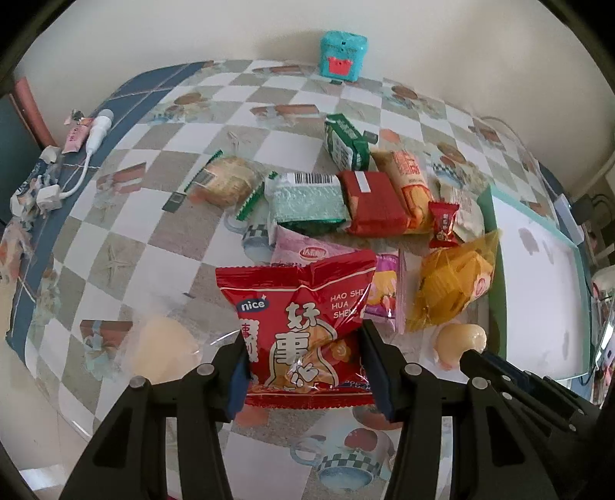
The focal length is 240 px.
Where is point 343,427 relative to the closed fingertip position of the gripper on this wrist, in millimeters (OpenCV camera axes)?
(28, 87, 15)

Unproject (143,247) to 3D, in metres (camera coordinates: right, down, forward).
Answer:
(-0.156, -0.017, 0.188)

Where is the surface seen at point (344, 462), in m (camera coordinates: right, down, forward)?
(0.029, 0.152, 0.132)

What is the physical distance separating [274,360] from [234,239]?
130mm

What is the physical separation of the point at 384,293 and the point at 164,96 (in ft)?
1.582

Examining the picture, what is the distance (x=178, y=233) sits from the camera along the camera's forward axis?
7.70 inches

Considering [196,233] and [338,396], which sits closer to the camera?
[338,396]

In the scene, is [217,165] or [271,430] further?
[217,165]

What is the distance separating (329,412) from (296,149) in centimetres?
25.8

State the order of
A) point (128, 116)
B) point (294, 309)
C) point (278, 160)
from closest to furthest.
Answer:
point (294, 309) → point (278, 160) → point (128, 116)

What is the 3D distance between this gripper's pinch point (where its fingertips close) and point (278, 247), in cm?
6.6

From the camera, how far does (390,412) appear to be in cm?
6.4

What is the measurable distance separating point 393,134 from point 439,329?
0.251m

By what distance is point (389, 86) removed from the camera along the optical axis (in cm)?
33.5

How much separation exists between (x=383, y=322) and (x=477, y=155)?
0.339 meters

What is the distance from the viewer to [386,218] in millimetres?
171

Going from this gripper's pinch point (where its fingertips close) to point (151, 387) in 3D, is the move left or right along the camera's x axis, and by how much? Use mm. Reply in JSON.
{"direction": "left", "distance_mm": 58}

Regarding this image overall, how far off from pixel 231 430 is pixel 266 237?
0.161 m

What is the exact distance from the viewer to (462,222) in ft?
0.655

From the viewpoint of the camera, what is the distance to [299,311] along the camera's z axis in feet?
0.314

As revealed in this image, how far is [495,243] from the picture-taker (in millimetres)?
161

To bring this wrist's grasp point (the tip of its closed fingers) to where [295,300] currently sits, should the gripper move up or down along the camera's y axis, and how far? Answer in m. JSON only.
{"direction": "up", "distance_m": 0.020}

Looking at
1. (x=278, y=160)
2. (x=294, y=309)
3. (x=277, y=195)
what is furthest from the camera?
(x=278, y=160)

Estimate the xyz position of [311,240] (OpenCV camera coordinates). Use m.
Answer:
(0.003, -0.016, 0.162)

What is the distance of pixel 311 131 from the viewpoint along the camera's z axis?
0.844 feet

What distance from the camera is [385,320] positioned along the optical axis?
0.158 metres

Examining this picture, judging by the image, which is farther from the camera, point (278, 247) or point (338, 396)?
point (278, 247)
